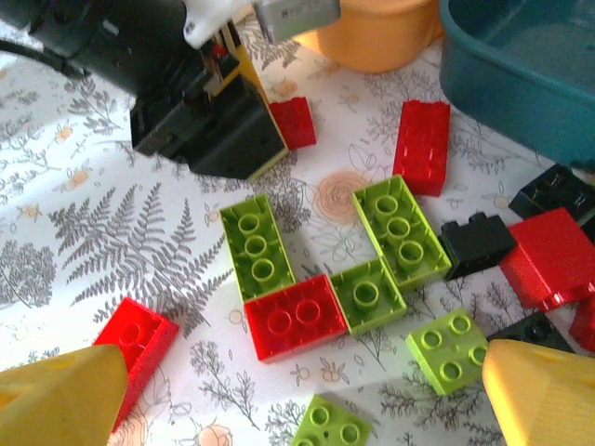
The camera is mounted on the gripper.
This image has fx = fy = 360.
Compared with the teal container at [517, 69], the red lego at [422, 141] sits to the left in the photo.
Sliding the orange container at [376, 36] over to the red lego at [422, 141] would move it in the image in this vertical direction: down.
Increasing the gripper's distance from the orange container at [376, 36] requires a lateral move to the left.
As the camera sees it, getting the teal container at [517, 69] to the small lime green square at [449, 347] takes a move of 43 mm to the left, 142 mm down and 16 mm back.
